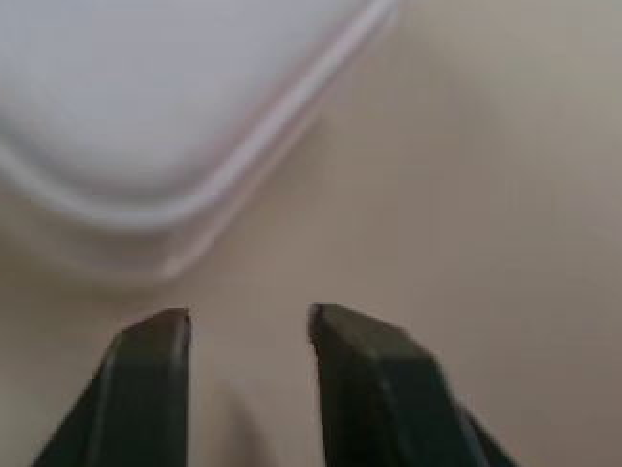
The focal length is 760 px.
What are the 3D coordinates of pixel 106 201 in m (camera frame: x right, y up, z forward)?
(-0.023, 0.004, 0.083)

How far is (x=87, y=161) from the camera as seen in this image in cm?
8.1

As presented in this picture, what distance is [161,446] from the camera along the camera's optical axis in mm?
62

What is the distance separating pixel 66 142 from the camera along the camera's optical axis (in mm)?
81

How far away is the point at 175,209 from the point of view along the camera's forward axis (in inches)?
3.41

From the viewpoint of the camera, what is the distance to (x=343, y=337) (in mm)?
82

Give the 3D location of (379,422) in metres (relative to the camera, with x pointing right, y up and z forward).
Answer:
(0.006, -0.017, 0.069)

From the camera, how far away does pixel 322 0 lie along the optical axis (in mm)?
110

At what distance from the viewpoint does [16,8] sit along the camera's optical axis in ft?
0.28

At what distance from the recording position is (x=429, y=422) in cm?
6.8

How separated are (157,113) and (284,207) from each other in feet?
0.15

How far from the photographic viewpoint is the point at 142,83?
0.290ft

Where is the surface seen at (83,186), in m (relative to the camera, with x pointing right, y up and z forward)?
(-0.025, 0.005, 0.081)
